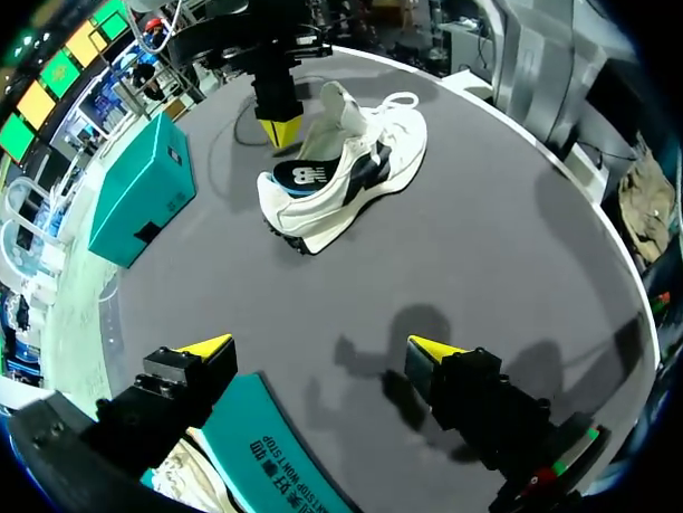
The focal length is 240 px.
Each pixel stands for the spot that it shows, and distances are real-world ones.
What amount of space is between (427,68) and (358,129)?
2.252 metres

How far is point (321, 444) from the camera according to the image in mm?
228

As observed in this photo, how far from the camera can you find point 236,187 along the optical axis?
1.358ft

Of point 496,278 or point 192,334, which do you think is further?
point 192,334

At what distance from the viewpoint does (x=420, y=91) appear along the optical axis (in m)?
0.419

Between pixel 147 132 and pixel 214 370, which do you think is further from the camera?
pixel 147 132

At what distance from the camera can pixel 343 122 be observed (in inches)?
8.69

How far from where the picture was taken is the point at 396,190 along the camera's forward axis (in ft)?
1.066

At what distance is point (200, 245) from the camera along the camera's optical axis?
38.4 centimetres

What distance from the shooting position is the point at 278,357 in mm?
283

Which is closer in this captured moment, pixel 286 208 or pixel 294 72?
pixel 286 208

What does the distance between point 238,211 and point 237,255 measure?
3.41 inches

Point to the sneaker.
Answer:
(345, 172)

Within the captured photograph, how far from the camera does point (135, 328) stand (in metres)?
0.358

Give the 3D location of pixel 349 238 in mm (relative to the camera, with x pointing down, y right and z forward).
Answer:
(-24, 11, 321)

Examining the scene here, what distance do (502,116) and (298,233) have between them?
487mm

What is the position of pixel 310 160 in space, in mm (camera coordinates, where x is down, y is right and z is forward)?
(-124, -39, 287)

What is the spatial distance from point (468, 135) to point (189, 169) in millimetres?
623
